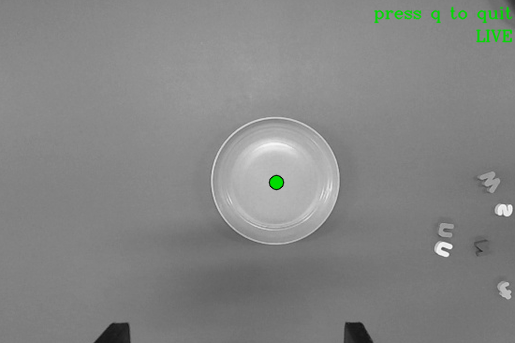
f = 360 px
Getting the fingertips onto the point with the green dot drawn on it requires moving 3.4 cm to the right, 4.2 cm up and 41.9 cm forward.
